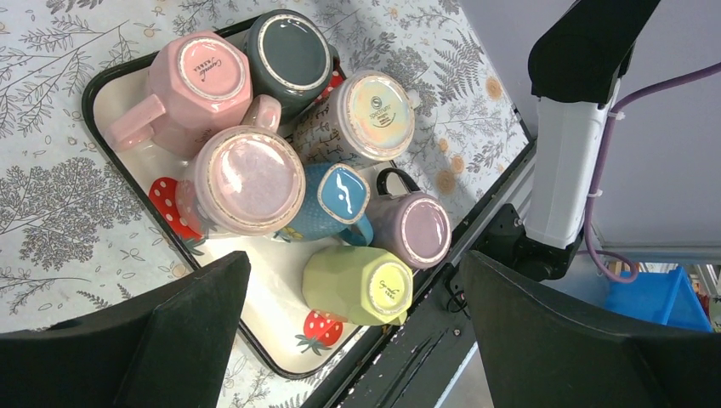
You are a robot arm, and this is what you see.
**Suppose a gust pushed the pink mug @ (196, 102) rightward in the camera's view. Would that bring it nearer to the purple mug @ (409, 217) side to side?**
yes

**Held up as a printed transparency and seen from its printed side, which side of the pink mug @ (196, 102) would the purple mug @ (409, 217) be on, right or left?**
right

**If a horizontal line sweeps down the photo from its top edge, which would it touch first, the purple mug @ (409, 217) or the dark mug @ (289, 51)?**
the dark mug

